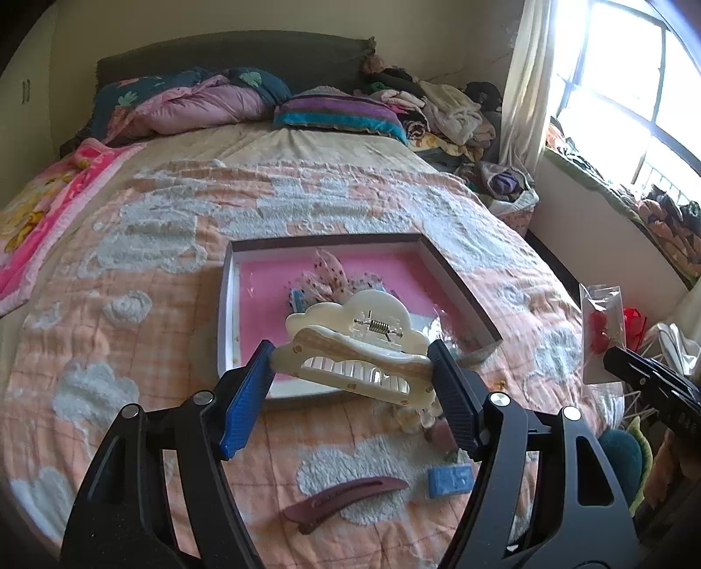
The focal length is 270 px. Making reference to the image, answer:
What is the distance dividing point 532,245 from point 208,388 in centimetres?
197.9

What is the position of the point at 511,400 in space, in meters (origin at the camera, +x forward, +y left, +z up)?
(0.069, -0.052, -0.039)

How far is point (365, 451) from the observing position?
213 millimetres

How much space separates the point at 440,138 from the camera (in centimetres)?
152.8

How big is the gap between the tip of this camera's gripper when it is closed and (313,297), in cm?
16.5

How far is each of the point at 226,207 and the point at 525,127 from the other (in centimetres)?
189.3

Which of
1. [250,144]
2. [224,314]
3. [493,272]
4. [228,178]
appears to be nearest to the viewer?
[224,314]

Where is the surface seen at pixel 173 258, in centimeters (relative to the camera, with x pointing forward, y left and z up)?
(34.2, 26.5, 3.0)

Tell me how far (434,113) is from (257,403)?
1.859m

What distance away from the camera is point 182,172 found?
21.67 inches

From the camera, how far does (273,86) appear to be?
3.273ft

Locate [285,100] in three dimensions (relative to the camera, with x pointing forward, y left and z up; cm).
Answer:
(105.3, 30.8, 85.0)

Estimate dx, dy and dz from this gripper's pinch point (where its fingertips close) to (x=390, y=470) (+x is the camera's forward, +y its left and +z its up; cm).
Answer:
(7.2, -3.7, -14.3)

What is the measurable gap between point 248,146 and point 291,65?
125.1 cm

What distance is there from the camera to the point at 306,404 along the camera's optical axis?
22.0 cm

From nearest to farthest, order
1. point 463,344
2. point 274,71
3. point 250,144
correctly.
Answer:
point 463,344 → point 250,144 → point 274,71

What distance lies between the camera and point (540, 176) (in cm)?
140.1

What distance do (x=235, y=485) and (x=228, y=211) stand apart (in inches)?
17.03

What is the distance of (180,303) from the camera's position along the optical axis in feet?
0.947

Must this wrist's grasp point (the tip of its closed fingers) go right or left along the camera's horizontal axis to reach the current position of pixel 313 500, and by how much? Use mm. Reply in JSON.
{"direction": "left", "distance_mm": 30}

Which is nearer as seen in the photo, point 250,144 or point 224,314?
point 224,314

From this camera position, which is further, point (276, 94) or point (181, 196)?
point (276, 94)

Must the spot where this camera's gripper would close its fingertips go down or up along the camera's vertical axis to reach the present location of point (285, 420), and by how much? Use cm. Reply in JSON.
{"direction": "down", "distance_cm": 9.5}

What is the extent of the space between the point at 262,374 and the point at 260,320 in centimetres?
21.4

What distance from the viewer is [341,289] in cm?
30.8

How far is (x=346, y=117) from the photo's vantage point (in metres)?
1.033

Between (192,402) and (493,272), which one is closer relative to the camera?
(192,402)
